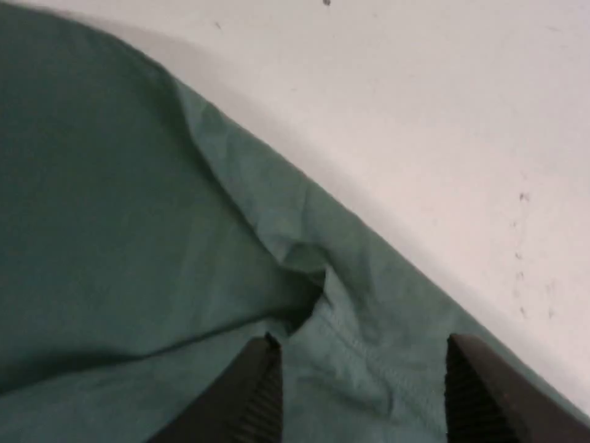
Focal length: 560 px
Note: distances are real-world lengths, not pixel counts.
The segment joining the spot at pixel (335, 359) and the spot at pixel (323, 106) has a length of 9.7 centimetres.
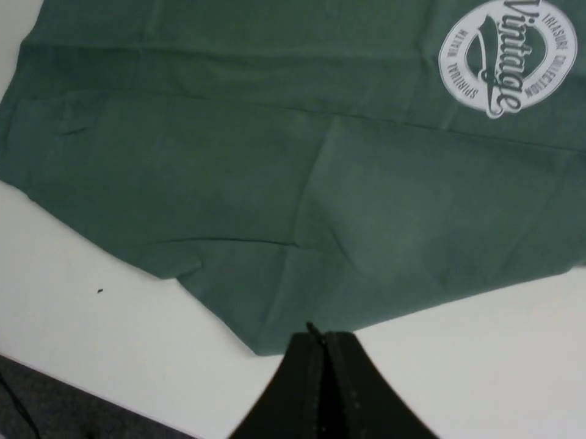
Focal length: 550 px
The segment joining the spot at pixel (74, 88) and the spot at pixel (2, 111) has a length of 8.7 centimetres.
